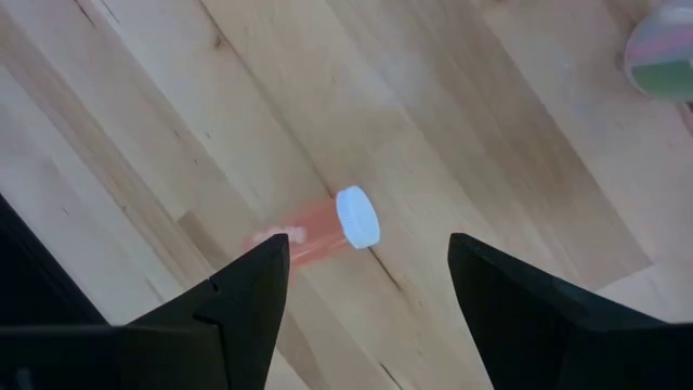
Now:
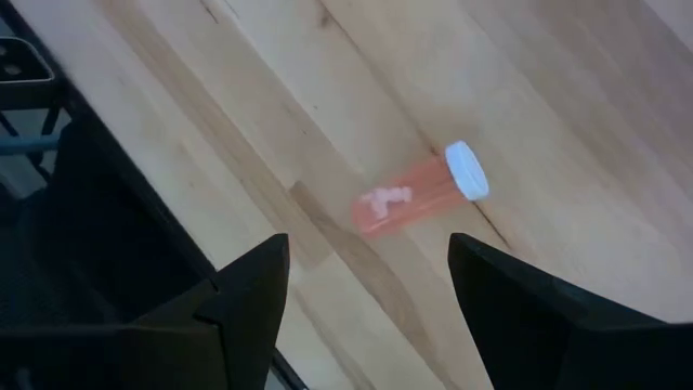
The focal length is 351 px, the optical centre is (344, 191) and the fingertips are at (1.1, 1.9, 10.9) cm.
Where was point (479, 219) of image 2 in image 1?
[373, 263]
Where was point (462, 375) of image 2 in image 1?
out of view
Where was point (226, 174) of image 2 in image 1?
[106, 200]
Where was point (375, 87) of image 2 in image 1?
[271, 121]
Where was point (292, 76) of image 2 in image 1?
[183, 99]
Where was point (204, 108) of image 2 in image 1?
[80, 125]
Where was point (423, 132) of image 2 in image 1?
[320, 171]
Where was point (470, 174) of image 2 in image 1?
[360, 223]
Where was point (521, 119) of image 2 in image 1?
[412, 167]
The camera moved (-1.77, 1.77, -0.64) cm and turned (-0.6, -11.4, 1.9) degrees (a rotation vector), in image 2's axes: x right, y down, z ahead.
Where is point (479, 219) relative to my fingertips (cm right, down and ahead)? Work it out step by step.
In image 1: (373, 263)
Lens distortion: small
Without the rotation = (373, 263) rotated by (0.6, 11.4, -1.9) degrees = (448, 260)
Parallax in y = 260 - 219 = 41 px
Pixels from centre = 260 - 191 = 69 px
Depth = (focal length * move down - pixels from centre * move ahead) / parallax = (351 * 1.77 - 69 * (-0.64)) / 41 = (621.27 - (-44.16)) / 41 = 665.43 / 41 = 16.2 cm
Right of the camera = (x - centre x) * depth / focal length = (479 - 344) * 16.2 / 351 = 6.2 cm
Down from the camera = (y - centre y) * depth / focal length = (219 - 191) * 16.2 / 351 = 1.3 cm
Offset = (right, down, depth) - fingertips = (6.2, 1.3, 16.2) - (1.1, 1.9, 10.9) = (5.1, -0.6, 5.3) cm
Between the fingers? no
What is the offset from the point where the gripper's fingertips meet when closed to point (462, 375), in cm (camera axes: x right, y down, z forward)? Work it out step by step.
In image 1: out of view, so can't triangulate
Depth by eye: about 19.7 cm
Right of the camera = (x - centre x) * depth / focal length = (462 - 344) * 19.7 / 351 = 6.6 cm
Down from the camera = (y - centre y) * depth / focal length = (375 - 191) * 19.7 / 351 = 10.3 cm
Offset = (right, down, depth) - fingertips = (6.6, 10.3, 19.7) - (1.1, 1.9, 10.9) = (5.5, 8.4, 8.8) cm
Between the fingers? no
